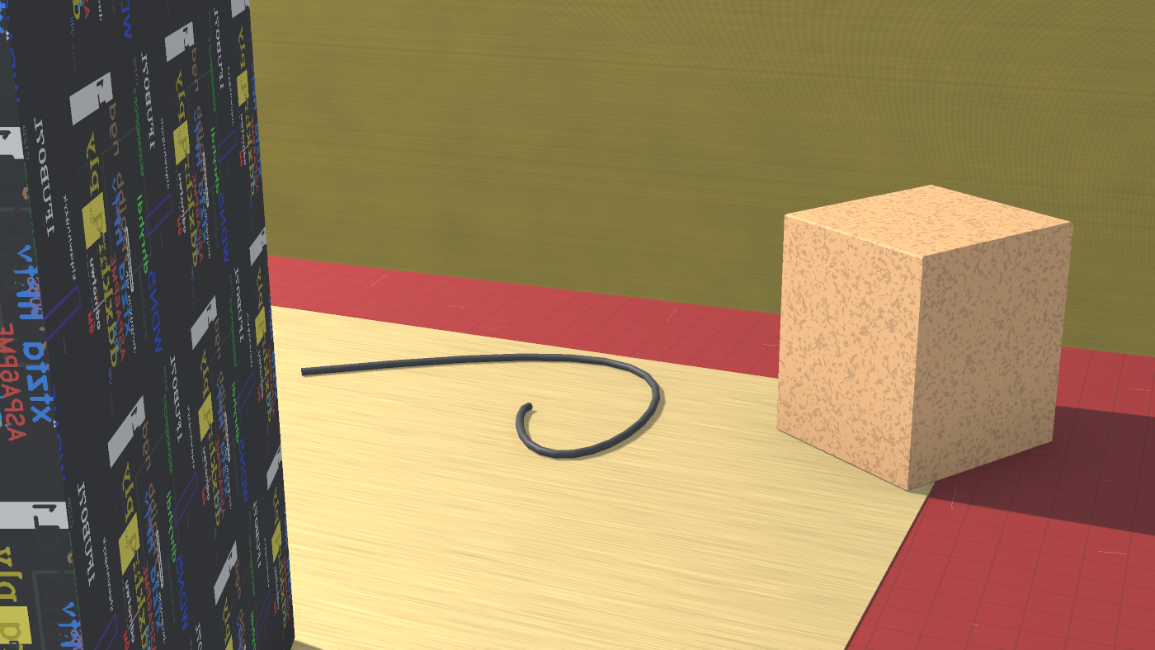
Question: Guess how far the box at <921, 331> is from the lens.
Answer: The estimated depth of the box at <921, 331> from the camera is 62.7 cm.

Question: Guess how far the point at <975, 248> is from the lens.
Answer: The estimated depth of the point at <975, 248> from the camera is 63.2 cm.

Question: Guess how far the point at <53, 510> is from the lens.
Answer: The estimated depth of the point at <53, 510> from the camera is 30.6 cm.

